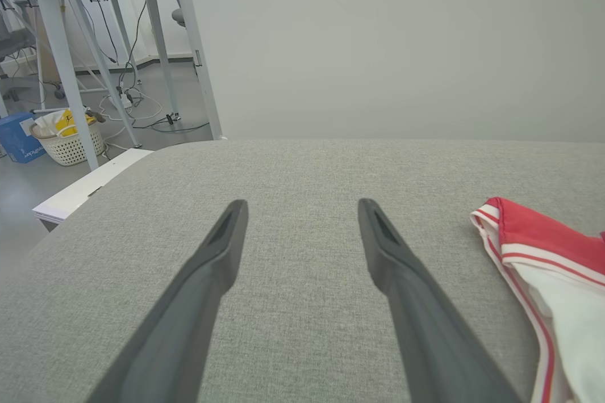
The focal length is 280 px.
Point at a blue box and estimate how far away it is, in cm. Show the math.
Pixel: (13, 135)
Edge pixels: (10, 114), (27, 162)
Span in the image = sqrt((27 - 10)**2 + (162 - 114)**2) = 51 px
Physical span ~ 23.0 cm
Depth = focal length * physical span / span in the image = 280 * 23.0 / 51 = 126.3 cm
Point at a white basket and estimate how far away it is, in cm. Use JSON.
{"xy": [68, 145], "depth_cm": 118.3}
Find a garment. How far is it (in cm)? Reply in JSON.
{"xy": [581, 289], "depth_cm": 16.2}
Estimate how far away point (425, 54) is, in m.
0.531
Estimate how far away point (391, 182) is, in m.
0.305
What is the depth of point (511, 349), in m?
0.163
